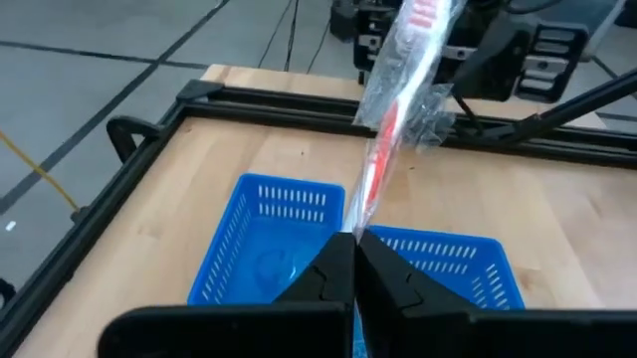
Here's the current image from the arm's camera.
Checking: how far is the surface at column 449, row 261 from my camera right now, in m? Depth: 0.322 m.
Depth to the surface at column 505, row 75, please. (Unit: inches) It's 9.6 in away.
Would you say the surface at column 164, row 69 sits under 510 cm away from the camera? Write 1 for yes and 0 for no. 1
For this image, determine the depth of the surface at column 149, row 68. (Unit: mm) Close to 2266 mm.
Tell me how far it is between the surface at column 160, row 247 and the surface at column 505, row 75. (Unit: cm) approx 35.8 cm
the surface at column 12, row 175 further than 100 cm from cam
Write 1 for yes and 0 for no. 1
